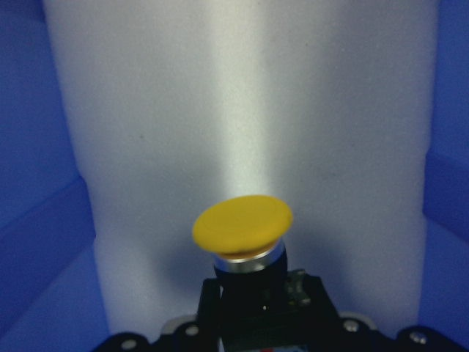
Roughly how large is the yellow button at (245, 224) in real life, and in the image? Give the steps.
Real size ≈ 4.2 cm
Endpoints: (193, 231), (292, 218)
Size in the image = √((292 − 193)² + (231 − 218)²) = 100 px
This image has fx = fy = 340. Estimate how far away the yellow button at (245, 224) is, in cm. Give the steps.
Depth = focal length × real size ÷ size in the image = 340 × 4.2 ÷ 100 = 14.3 cm
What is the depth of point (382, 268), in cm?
18.5
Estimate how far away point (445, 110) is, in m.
0.153
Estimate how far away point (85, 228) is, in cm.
16.9
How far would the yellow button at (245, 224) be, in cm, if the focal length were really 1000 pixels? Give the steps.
Depth = focal length × real size ÷ size in the image = 1000 × 4.2 ÷ 100 = 42.0 cm
